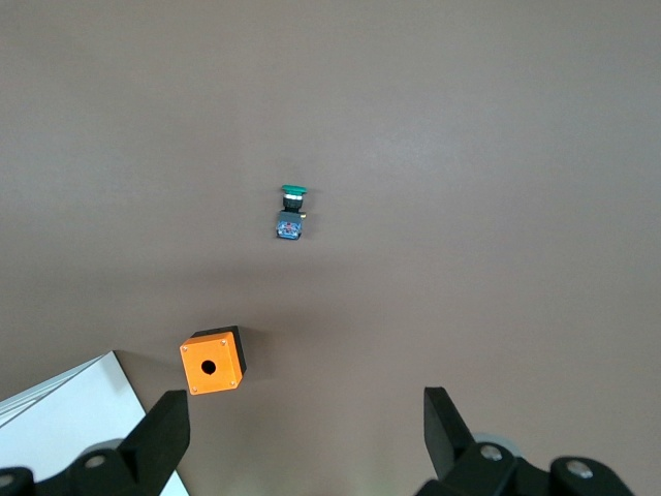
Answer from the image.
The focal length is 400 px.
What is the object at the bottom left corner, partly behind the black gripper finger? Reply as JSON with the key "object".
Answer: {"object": "white flat-sided item with a straight edge, partly out of frame"}
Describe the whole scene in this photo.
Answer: A plain greyish-beige surface fills most of the view, with a small green-topped part and an orange and black box resting on it. A white flat-sided item shows in the lower left corner. Two black gripper fingers reach in from the bottom edge.
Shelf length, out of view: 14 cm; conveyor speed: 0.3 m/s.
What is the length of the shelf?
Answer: The shelf is 14 cm long.
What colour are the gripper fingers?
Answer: The gripper fingers are black.
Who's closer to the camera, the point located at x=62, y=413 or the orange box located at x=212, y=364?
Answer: The point located at x=62, y=413
